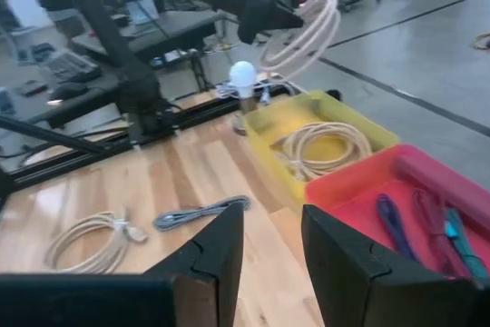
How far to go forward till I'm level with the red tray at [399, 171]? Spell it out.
thirty-four centimetres
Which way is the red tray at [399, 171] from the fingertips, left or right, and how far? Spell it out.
right: twenty-three centimetres
